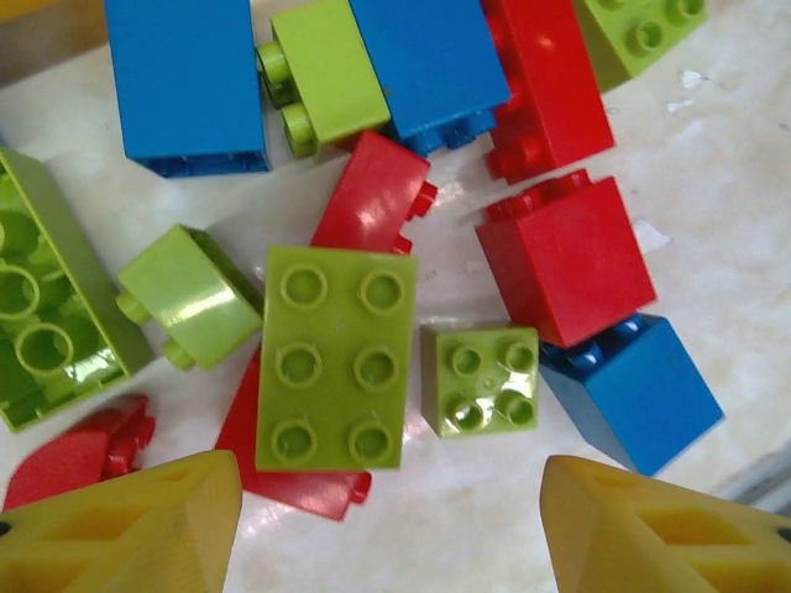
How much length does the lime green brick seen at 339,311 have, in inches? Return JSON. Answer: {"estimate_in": 1.8}
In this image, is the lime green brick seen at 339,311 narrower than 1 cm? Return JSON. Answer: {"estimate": false}
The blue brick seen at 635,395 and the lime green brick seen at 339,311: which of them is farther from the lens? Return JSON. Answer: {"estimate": "blue brick"}
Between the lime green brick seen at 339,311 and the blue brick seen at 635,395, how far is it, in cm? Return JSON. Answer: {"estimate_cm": 9.3}
